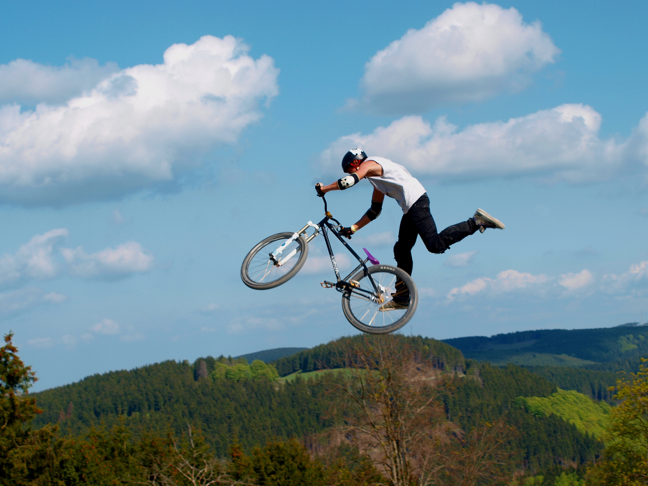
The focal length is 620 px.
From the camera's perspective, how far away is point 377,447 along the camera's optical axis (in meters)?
36.3

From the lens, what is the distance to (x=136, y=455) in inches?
2345

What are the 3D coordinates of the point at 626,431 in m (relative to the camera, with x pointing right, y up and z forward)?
(20.72, -12.90, 42.28)

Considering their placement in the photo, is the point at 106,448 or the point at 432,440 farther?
the point at 106,448

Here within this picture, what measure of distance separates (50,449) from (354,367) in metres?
25.3

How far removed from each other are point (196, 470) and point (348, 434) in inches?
586

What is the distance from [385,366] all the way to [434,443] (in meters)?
5.32

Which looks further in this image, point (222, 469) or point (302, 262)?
point (222, 469)

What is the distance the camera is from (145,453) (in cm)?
5912

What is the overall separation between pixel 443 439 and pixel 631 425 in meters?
15.0

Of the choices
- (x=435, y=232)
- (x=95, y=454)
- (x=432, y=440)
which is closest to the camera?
(x=435, y=232)

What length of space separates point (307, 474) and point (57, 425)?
21.0 m

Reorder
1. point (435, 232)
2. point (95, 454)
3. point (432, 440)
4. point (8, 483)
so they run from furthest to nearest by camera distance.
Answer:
point (95, 454), point (8, 483), point (432, 440), point (435, 232)

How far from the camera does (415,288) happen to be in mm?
9023

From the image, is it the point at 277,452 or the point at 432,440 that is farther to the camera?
the point at 277,452

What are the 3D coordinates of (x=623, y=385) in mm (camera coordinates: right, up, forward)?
(20917, -9963, 43188)

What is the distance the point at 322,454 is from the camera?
5412 cm

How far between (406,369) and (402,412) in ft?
10.1

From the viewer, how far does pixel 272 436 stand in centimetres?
5741

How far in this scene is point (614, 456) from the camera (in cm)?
4731

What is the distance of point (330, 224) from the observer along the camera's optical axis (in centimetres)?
963

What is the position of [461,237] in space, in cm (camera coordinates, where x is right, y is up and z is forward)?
(200, 8, 900)

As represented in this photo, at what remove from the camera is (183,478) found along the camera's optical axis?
49.3 meters
